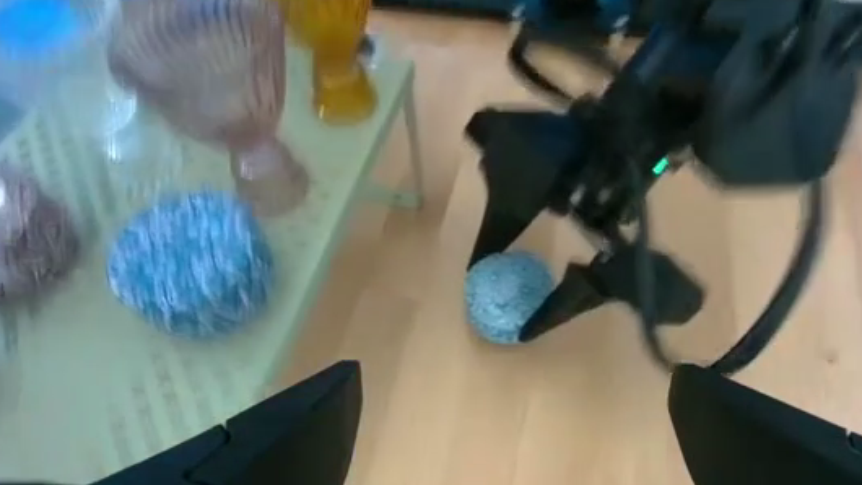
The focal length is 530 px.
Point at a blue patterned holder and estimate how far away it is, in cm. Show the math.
Pixel: (191, 254)
Edge pixels: (190, 194), (190, 337)
Size in the image = 337 - 194 = 143 px
Physical size ≈ 6.2 cm
Distance from the camera = focal length × physical size / size in the image = 530 × 6.2 / 143 = 23.0 cm
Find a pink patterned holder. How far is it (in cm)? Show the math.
Pixel: (10, 246)
Edge pixels: (9, 166), (9, 298)
Size in the image = 298 - 166 = 132 px
Physical size ≈ 6.1 cm
Distance from the camera = focal length × physical size / size in the image = 530 × 6.1 / 132 = 24.5 cm
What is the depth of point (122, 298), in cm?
20.5
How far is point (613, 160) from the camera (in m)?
0.274
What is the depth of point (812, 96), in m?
0.202
